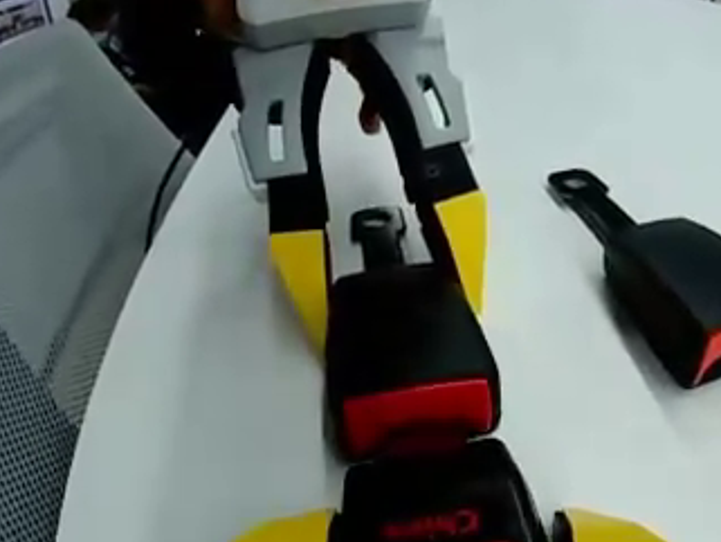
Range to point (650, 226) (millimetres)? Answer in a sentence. Looking through the camera, point (650, 226) is about 175 millimetres away.
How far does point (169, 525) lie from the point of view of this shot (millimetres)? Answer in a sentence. The picture puts point (169, 525) at a depth of 147 millimetres.
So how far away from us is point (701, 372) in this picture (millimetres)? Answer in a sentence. Point (701, 372) sits 127 millimetres from the camera.
